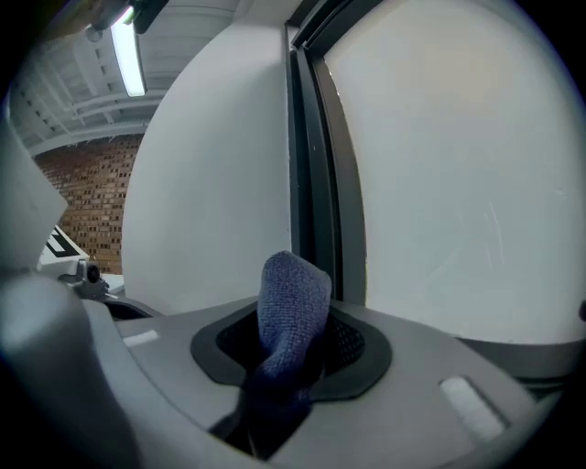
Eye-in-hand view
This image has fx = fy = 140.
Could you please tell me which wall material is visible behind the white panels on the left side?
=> Brown brick.
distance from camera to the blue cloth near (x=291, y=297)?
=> 6.9 centimeters.
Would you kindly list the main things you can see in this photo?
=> I can see a blue knitted cloth, a grey surface with a dark-rimmed opening, large white panels, a brick wall and a ceiling light.
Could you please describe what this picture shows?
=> A wide-angle view shows a bluish fabric item in front of a dark-rimmed opening in a grey surface, with tall white panels behind it and a brick wall off to the left.
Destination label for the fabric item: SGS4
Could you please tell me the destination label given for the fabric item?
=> The destination label given is SGS4.
